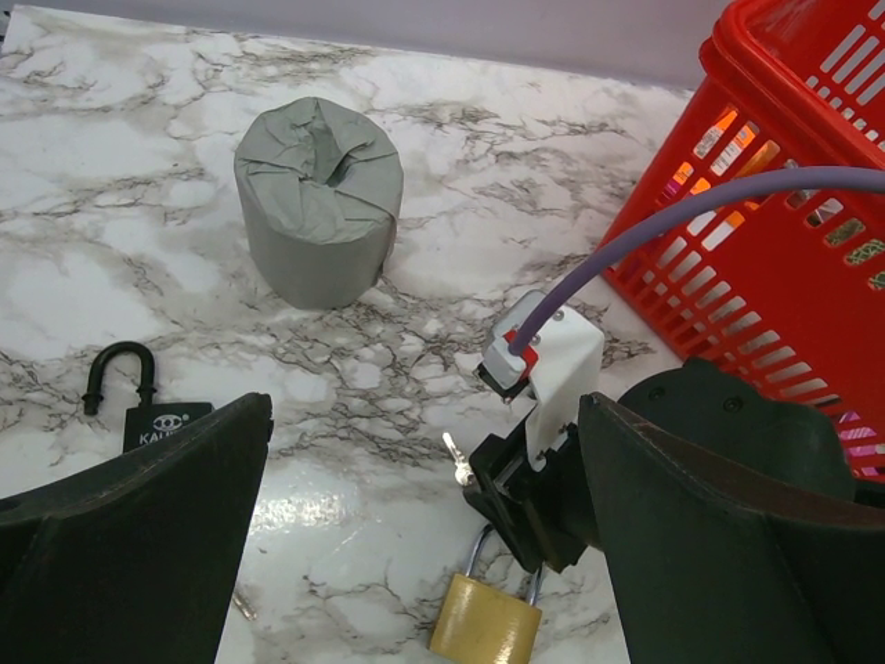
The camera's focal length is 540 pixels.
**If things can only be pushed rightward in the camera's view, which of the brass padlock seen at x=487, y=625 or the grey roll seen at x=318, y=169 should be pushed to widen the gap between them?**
The brass padlock

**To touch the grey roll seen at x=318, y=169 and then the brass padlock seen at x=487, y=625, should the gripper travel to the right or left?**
Right

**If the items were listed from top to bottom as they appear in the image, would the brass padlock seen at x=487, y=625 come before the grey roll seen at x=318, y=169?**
No

